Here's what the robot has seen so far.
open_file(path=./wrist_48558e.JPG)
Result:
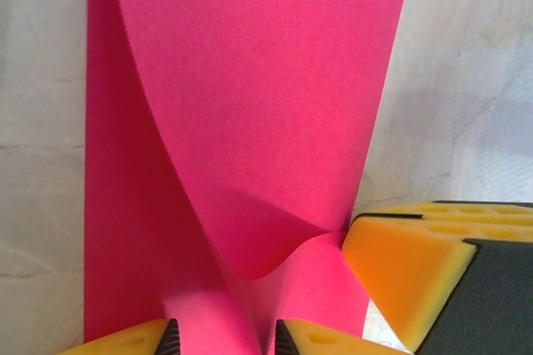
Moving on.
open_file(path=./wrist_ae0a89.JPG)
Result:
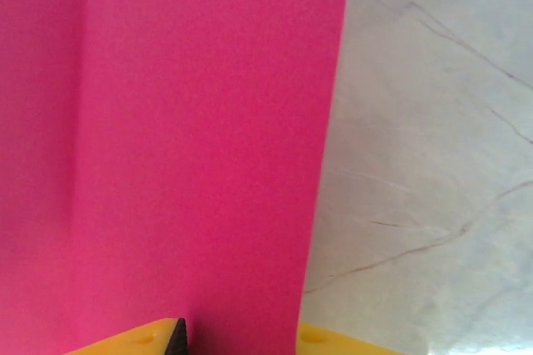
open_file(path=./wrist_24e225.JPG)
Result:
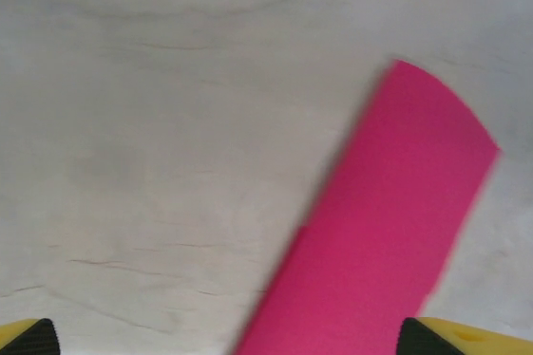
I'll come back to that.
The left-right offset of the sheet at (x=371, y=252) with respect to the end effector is 81 millimetres right.
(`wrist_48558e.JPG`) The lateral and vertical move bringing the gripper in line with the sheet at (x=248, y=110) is 5 millimetres right and 52 millimetres up.
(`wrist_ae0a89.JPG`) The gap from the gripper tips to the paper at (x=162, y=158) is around 55 millimetres.
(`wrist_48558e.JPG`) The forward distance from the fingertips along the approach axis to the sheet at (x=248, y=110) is 20 millimetres.
